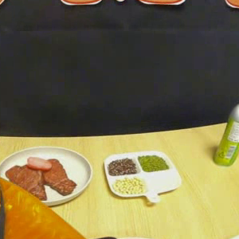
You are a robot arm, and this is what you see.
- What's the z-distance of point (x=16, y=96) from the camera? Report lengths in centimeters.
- 78 centimeters
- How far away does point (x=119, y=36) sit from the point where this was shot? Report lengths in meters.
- 0.73 meters
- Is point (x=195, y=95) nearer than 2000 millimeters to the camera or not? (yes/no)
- yes
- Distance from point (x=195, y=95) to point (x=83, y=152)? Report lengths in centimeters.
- 43 centimeters
